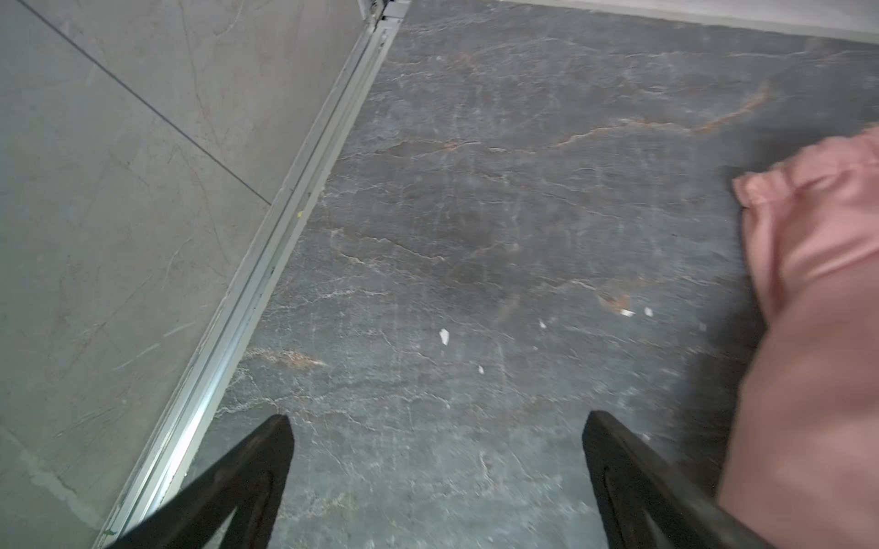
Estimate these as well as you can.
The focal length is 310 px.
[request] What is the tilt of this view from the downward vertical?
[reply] ~18 degrees
